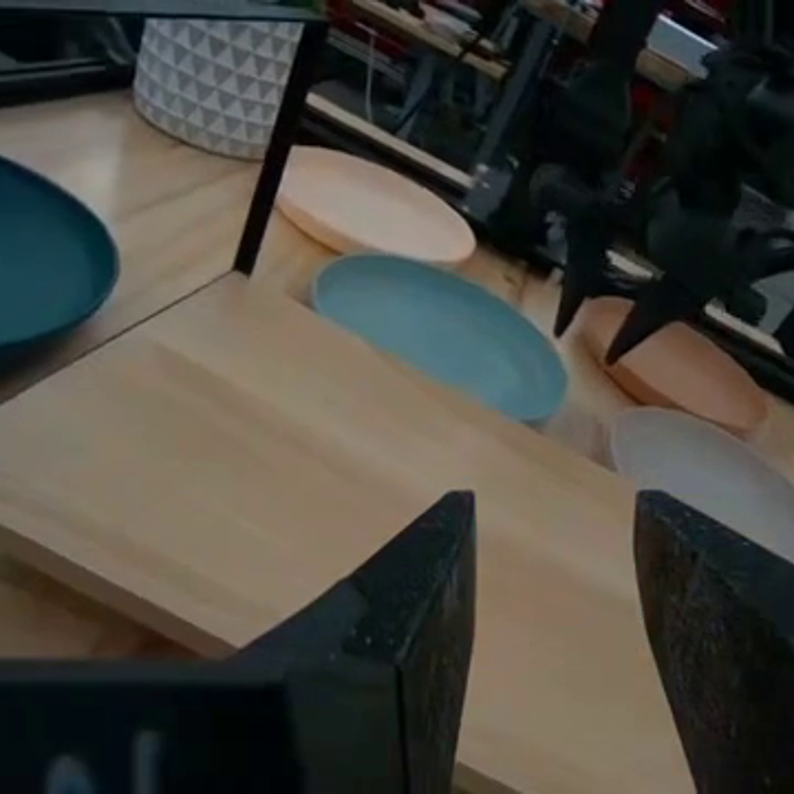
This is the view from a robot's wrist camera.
Which way to the dark teal plate located at (16,250) from the tool tip, left or right?
left
I need the approach-axis distance from the fingertips to the dark teal plate located at (16,250). Give it in centimeters.
26.3 centimetres
Find how much the dark teal plate located at (16,250) is above or below the end effector axis, per the wrist camera. Give it in centimeters.
0.7 centimetres up
